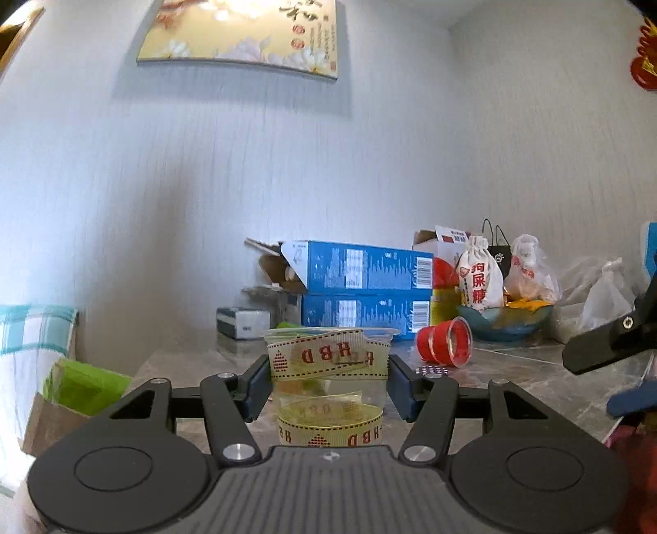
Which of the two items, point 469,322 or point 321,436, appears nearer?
point 321,436

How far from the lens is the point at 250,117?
80.6cm

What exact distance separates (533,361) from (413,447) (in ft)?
1.601

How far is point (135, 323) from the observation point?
692 mm

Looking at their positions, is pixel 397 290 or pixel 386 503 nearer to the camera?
pixel 386 503

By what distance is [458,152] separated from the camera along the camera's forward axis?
112.0cm

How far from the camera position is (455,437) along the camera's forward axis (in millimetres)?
213

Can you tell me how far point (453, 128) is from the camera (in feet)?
3.663

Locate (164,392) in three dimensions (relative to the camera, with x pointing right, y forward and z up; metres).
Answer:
(-0.051, 0.082, -0.032)

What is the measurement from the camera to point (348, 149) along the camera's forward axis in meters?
0.933

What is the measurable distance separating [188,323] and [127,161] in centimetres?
49.7

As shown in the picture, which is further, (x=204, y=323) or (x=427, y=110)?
(x=427, y=110)

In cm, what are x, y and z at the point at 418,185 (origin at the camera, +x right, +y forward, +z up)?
(32.9, 103.9, 37.8)

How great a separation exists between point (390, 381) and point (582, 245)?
104.8cm

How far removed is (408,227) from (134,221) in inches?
34.19

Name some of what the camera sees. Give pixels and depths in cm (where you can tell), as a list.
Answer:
- clear plastic cup [328,386]
- marble table [532,374]: 35.5 cm
- green bag [82,386]: 31.5 cm
- red cup [446,341]: 41.3 cm

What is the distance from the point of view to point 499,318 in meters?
0.573

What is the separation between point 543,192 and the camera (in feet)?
2.904
